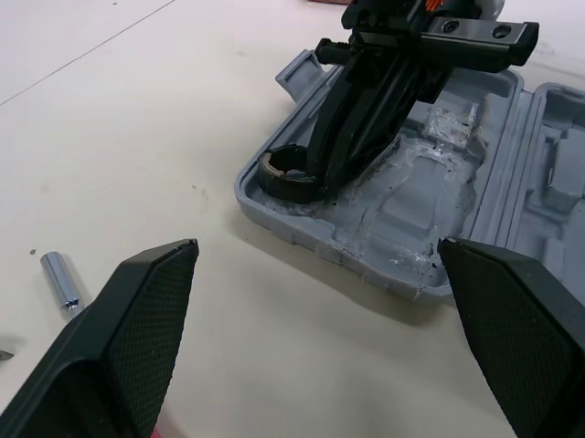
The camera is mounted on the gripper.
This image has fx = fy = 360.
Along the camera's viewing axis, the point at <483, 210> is 191 millimetres out.
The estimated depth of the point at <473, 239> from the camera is 181 millimetres.
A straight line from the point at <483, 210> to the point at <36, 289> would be 238 millimetres long.
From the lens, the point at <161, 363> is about 77 millimetres away.
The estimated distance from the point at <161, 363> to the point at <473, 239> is 161 millimetres.
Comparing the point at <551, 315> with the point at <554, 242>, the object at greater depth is the point at <554, 242>.
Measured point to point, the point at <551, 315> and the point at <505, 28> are 132 millimetres apart.
